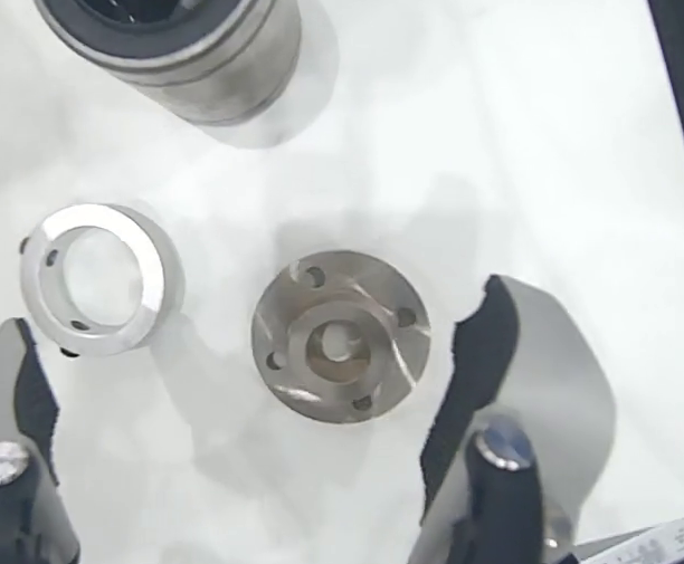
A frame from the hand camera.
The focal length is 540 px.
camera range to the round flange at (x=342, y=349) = 0.176 meters
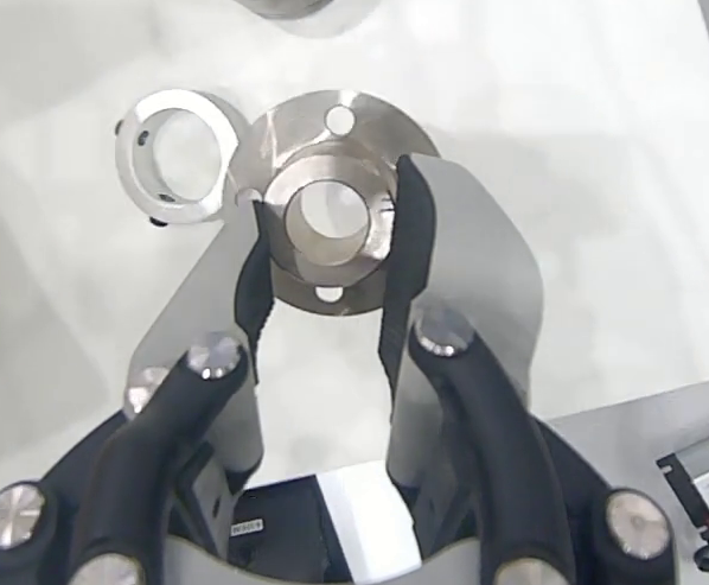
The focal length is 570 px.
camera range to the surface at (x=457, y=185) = 0.108 meters
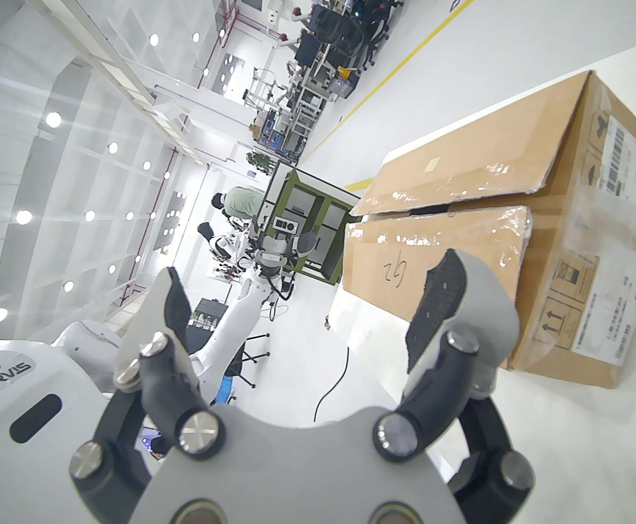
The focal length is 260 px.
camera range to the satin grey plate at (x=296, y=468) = 0.051 meters
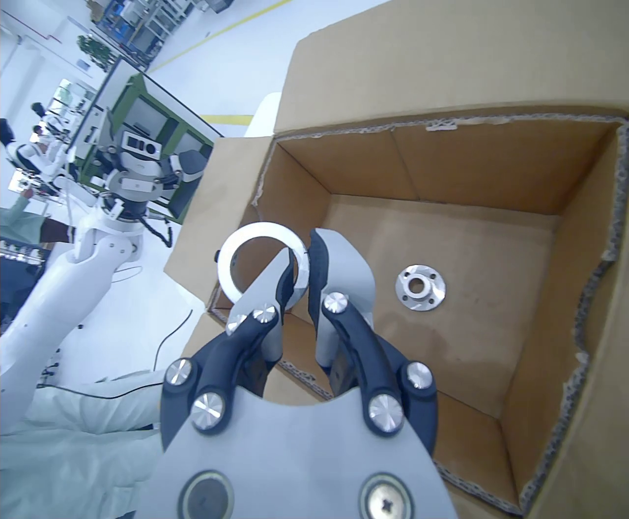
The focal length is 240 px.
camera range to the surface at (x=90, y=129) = 1.412 meters
